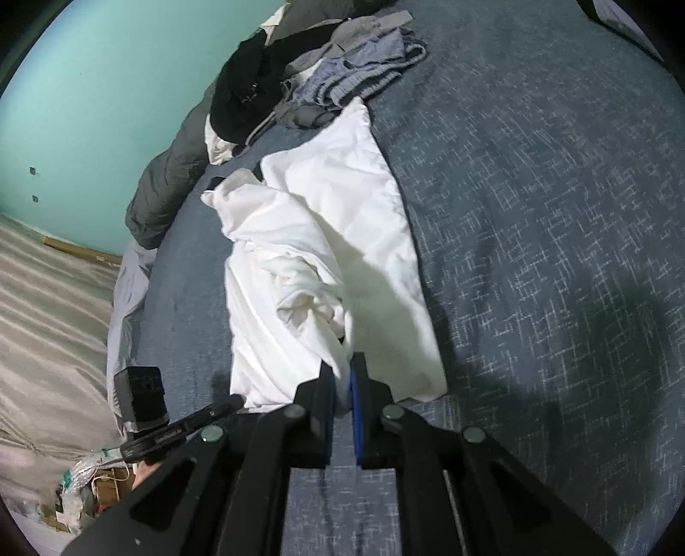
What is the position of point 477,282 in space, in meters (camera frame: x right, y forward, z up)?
(0.091, 0.160, 0.008)

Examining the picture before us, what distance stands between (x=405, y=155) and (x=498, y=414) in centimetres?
23.3

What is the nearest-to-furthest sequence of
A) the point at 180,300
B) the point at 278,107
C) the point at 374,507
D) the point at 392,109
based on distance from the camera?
the point at 374,507
the point at 392,109
the point at 278,107
the point at 180,300

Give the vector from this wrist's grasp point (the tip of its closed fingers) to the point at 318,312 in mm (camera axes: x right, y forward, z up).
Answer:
(-14, 16, 27)

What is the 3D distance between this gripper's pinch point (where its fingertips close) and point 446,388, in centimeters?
7.4

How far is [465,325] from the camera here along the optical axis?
6.25 inches

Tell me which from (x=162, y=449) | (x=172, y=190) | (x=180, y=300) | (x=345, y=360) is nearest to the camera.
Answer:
(x=345, y=360)

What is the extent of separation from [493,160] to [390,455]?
8.38 inches

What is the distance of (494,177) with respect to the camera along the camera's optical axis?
164 millimetres

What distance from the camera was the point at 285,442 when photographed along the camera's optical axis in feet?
0.230

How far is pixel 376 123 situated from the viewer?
25.7cm

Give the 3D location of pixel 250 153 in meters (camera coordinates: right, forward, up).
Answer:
(-0.213, 0.534, 0.330)

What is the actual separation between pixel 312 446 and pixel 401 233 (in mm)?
171

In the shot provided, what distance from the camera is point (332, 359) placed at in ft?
0.397

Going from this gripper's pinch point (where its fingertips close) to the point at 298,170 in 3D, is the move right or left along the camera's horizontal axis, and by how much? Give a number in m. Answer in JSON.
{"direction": "left", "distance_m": 0.054}

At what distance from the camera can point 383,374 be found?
0.566 ft

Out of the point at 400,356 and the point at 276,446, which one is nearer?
the point at 276,446

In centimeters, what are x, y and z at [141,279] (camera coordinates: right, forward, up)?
(-102.8, 107.3, 7.2)

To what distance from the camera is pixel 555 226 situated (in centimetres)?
12.6

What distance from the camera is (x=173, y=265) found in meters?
0.731

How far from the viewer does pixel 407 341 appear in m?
0.174

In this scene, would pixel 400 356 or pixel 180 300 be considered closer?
pixel 400 356

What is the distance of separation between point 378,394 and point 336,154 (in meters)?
0.266

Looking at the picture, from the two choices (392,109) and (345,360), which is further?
(392,109)

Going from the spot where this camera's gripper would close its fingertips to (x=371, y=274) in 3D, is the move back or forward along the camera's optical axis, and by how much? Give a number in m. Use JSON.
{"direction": "forward", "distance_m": 0.072}

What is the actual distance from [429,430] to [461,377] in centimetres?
9.4

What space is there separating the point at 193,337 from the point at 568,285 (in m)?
0.535
